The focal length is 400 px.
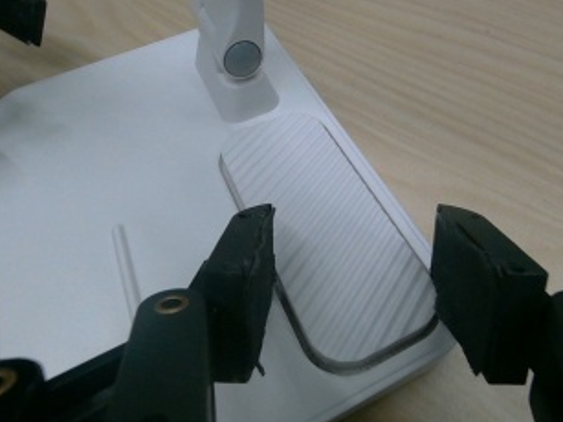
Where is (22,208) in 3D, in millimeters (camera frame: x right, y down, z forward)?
(-87, -1, 143)

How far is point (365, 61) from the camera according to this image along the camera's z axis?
191mm

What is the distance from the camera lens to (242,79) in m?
0.157

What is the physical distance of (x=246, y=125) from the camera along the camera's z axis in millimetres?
160

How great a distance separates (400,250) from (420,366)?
32mm

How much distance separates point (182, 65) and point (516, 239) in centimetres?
15.4

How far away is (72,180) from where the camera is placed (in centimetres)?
14.8

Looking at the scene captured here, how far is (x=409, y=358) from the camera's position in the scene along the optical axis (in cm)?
9.6

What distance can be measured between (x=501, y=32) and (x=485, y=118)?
2.67 inches

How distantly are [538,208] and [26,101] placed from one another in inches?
8.39

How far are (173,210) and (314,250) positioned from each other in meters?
0.050

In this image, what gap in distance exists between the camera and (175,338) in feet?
0.193

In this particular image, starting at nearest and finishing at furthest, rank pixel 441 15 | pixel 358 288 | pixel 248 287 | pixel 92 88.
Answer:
pixel 248 287
pixel 358 288
pixel 92 88
pixel 441 15

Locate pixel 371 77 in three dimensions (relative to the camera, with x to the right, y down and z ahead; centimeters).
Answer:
(4.3, -6.3, 18.4)

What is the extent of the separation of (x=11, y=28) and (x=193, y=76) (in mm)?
91

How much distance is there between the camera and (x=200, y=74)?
174 mm

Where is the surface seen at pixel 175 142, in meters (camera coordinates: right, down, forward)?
(-0.041, -0.027, 0.160)

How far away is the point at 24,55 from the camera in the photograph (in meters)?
0.215

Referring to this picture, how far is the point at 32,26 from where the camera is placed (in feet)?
0.640

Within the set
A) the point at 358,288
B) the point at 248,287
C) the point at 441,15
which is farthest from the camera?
the point at 441,15

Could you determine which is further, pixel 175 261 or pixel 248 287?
pixel 175 261

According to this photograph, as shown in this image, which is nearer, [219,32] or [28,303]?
[28,303]

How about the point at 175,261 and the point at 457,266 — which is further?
the point at 175,261
